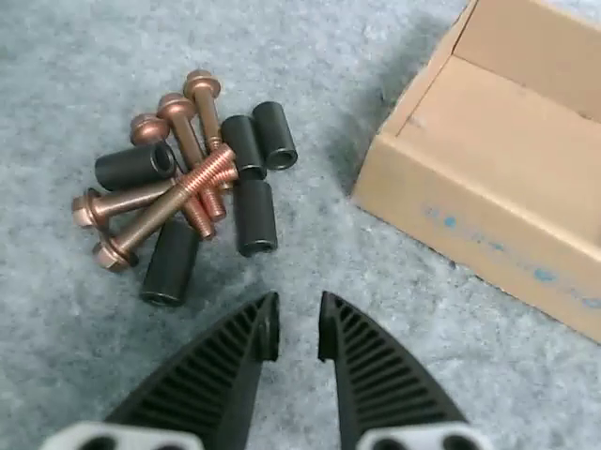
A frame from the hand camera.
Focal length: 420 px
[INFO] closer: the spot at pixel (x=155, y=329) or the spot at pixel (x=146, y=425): The spot at pixel (x=146, y=425)
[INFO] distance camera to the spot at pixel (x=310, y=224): 20.3 cm
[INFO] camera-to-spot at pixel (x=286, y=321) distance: 18.0 cm
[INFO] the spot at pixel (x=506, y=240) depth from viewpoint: 17.0 cm
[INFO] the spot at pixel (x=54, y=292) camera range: 17.5 cm
